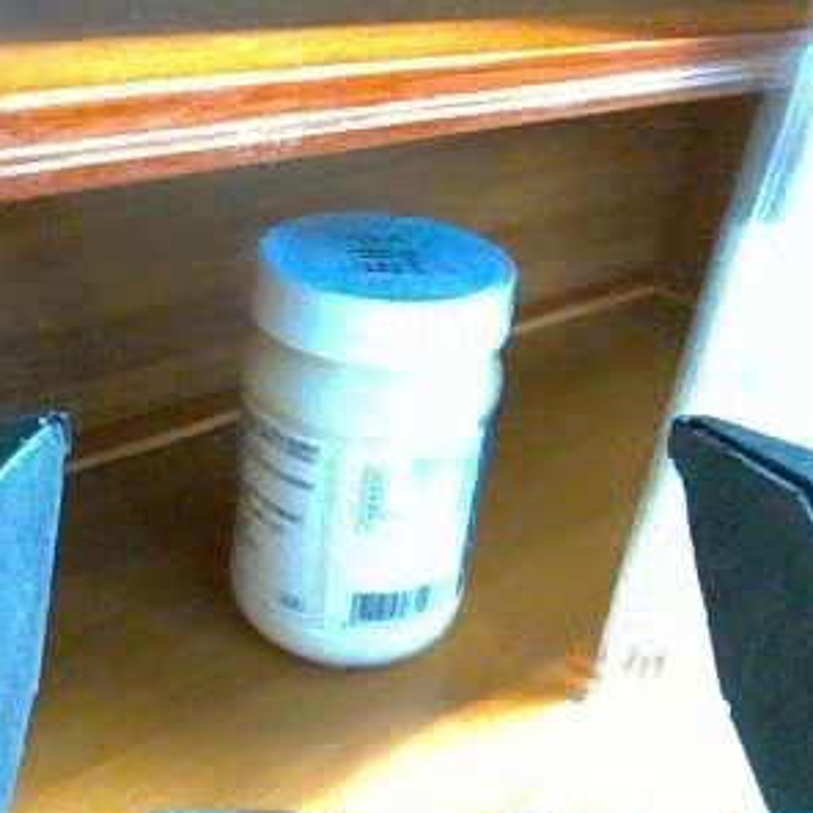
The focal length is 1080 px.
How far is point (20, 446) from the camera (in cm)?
9.8
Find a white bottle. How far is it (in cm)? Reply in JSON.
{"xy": [372, 377], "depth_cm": 26.5}
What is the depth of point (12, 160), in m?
0.171
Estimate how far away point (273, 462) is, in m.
0.286
